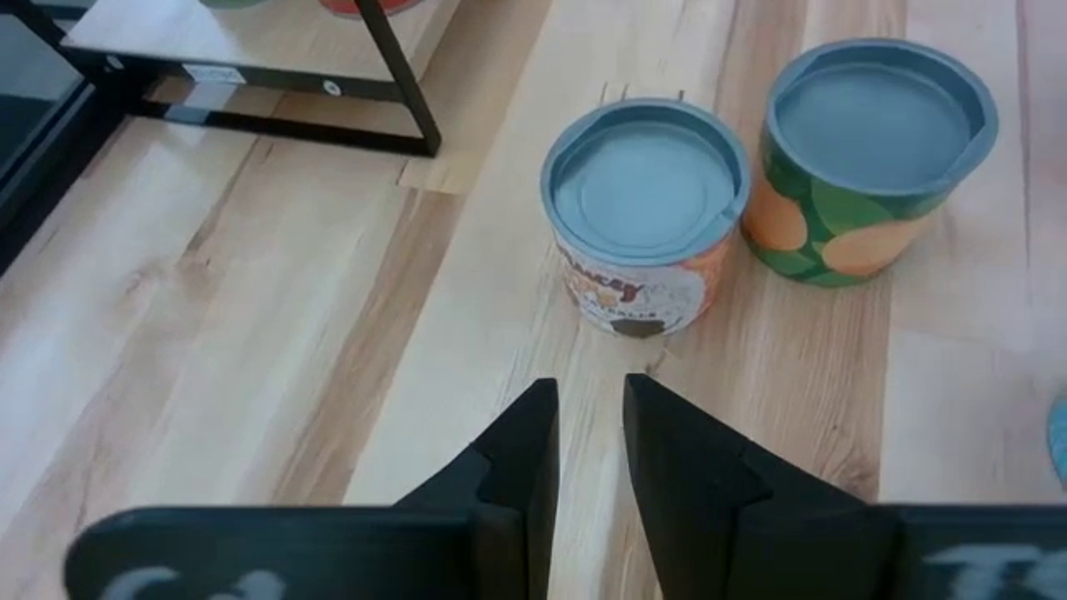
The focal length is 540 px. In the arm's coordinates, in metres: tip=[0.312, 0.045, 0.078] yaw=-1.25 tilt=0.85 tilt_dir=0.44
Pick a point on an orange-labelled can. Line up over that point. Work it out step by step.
Orange-labelled can: at (644, 210)
Where the gripper would land: (603, 480)
Error right in the picture: about 0.019 m
Error up in the picture: about 0.073 m
Picture right, in the arm's axes = (cos(yaw), sin(yaw)) = (cos(-1.25), sin(-1.25)) = (0.315, -0.949)
Picture up, in the arm's axes = (-sin(yaw), cos(yaw)) = (0.949, 0.315)
Move = error right * picture right + error up * picture up = 0.019 * (0.315, -0.949) + 0.073 * (0.949, 0.315) = (0.075, 0.005) m
Target = tip + move = (0.312, 0.045) + (0.075, 0.005) = (0.387, 0.050) m
Distance to move = sqrt(0.075^2 + 0.005^2) = 0.075 m
Lined up before the move (within 0.02 m)? 0.075 >= 0.02, so no
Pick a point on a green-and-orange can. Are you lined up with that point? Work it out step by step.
Green-and-orange can: at (867, 159)
Where the gripper would land: (603, 480)
Error right in the picture: about 0.088 m
Error up in the picture: about 0.084 m
Picture right, in the arm's axes = (cos(yaw), sin(yaw)) = (cos(-1.25), sin(-1.25)) = (0.315, -0.949)
Picture up, in the arm's axes = (-sin(yaw), cos(yaw)) = (0.949, 0.315)
Move = error right * picture right + error up * picture up = 0.088 * (0.315, -0.949) + 0.084 * (0.949, 0.315) = (0.107, -0.057) m
Target = tip + move = (0.312, 0.045) + (0.107, -0.057) = (0.419, -0.012) m
Distance to move = sqrt(0.107^2 + (-0.057)^2) = 0.121 m
Lined up (within 0.02 m)? 0.121 >= 0.02, so no
